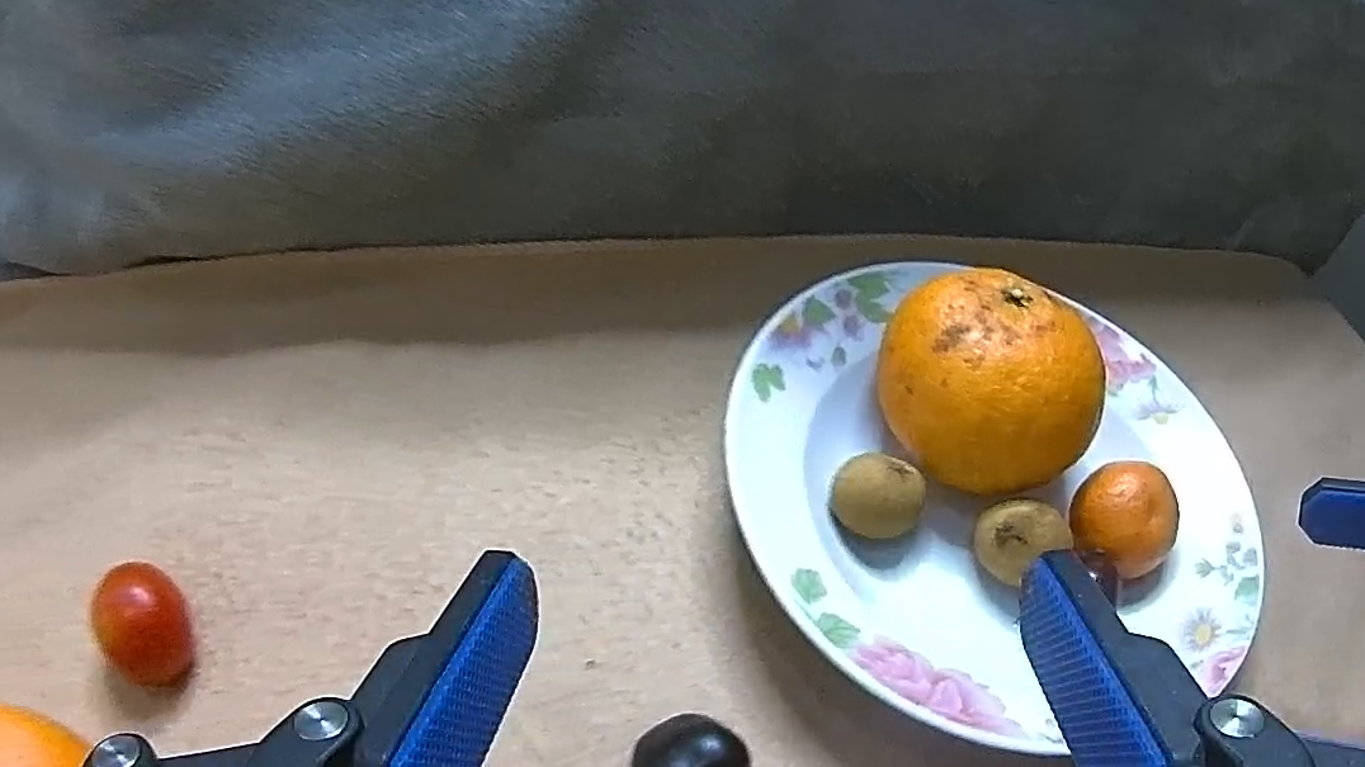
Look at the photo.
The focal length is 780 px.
[INFO] the small tan round fruit at <874, 493> width (real) (m): 0.027
[INFO] closest between the red cherry tomato at <142, 624> and the plate at <910, 619>: red cherry tomato
[INFO] distance from camera to the small tan round fruit at <874, 493> (m): 0.215
